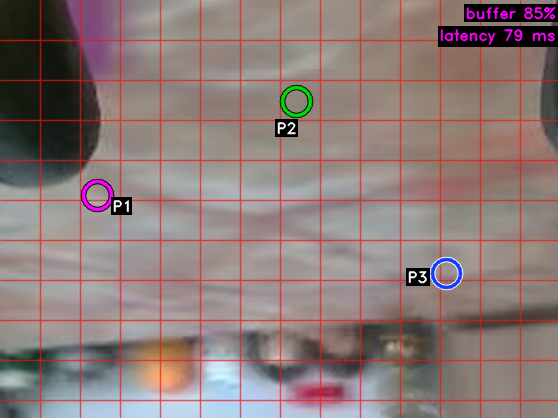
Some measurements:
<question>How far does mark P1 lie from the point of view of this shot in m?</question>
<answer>About 0.534 m</answer>
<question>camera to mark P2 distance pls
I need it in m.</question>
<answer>About 0.425 m</answer>
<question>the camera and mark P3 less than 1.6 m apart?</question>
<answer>Yes</answer>
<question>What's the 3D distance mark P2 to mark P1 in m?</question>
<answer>About 0.169 m</answer>
